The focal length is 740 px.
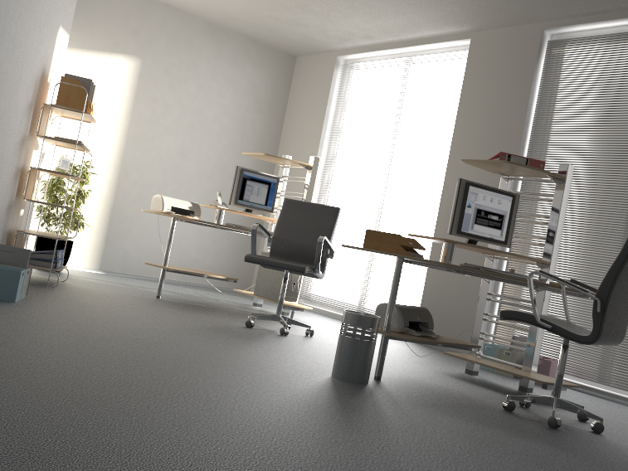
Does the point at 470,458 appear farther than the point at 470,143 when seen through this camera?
No

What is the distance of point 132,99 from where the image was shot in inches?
311

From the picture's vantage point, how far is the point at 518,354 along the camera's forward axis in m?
5.58

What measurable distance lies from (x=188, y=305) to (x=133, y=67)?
2.97 meters

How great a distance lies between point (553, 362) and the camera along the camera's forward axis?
5478mm

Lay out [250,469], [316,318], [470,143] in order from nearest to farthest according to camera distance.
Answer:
[250,469], [470,143], [316,318]

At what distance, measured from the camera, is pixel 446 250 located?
4.58m

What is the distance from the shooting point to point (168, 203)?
21.4 ft

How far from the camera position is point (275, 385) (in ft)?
11.4

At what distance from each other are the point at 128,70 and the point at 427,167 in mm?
3323

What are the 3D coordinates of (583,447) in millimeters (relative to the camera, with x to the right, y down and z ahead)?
(1253, 985, 3392)

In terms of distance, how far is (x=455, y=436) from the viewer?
310 centimetres

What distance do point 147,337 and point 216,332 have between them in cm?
79

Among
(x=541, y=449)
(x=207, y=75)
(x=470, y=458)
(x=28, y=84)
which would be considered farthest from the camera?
(x=207, y=75)

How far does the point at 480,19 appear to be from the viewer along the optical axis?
6.57 m

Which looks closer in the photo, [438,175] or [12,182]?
[12,182]

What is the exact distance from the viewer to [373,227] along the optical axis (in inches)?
307

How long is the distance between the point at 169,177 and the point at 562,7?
4.48m

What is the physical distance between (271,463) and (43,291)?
364 cm

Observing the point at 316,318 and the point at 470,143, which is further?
the point at 316,318

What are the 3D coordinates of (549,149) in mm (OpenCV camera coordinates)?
(1987, -724, 6146)

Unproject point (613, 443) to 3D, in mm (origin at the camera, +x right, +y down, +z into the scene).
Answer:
(1496, 1038, 3640)

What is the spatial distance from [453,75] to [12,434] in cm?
591
